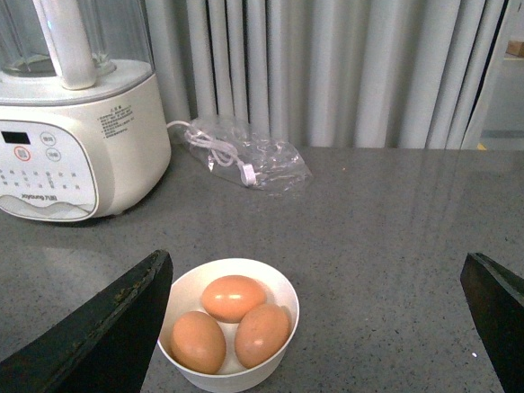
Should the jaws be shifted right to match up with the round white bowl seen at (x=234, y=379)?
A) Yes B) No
B
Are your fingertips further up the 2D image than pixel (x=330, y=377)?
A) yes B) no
A
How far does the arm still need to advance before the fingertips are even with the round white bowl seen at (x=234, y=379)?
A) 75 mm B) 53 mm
A
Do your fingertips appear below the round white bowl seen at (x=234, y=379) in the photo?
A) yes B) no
B
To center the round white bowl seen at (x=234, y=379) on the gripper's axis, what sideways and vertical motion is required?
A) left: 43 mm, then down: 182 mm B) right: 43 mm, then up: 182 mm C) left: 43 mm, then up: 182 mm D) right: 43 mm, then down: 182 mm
A
